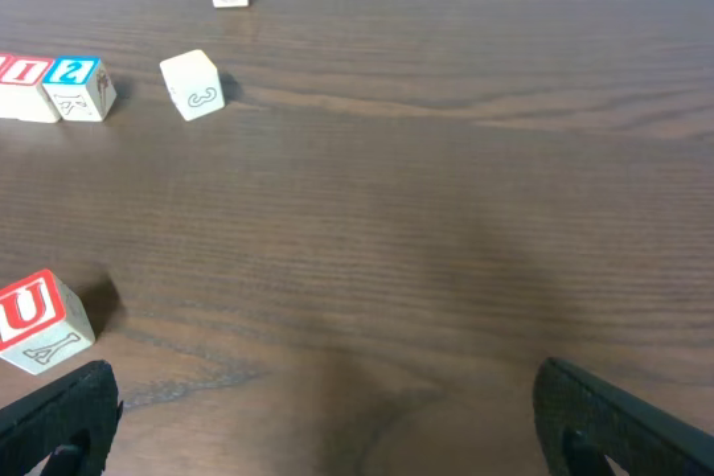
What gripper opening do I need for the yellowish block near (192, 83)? 0.033 meters.
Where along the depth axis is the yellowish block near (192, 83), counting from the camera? 0.276 meters.
